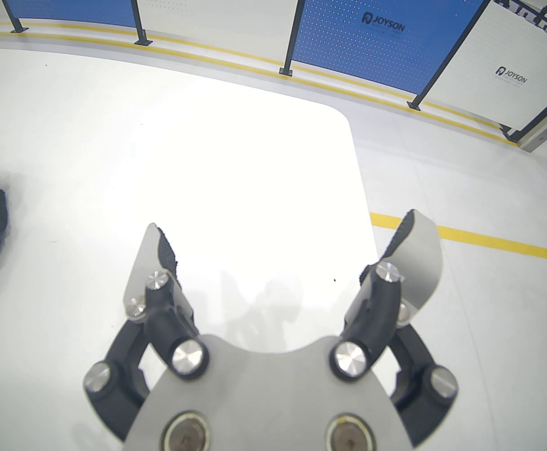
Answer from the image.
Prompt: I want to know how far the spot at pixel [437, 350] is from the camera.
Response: 0.964 metres from the camera.

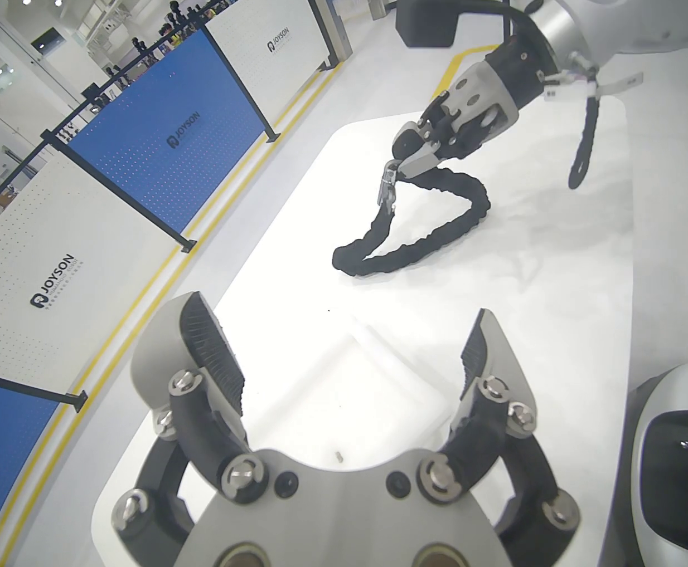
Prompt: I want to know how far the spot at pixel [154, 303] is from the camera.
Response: 2.095 metres from the camera.

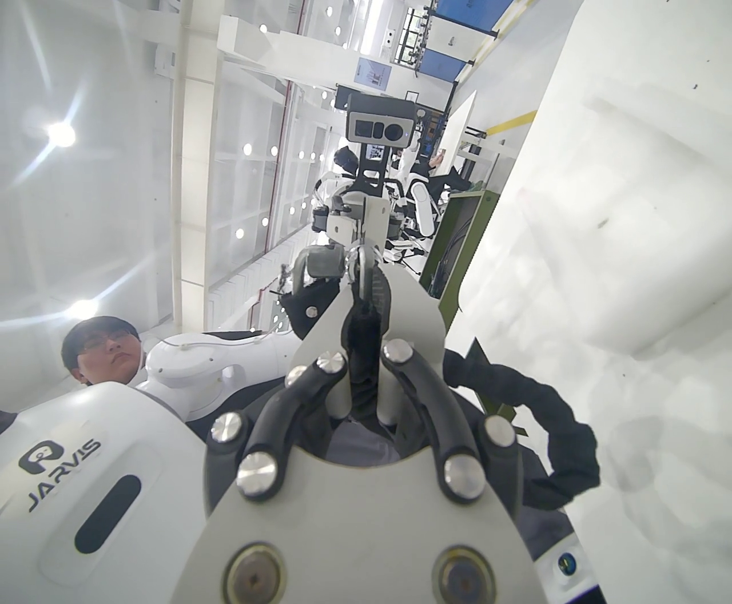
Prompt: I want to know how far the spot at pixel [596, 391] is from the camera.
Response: 0.234 metres from the camera.

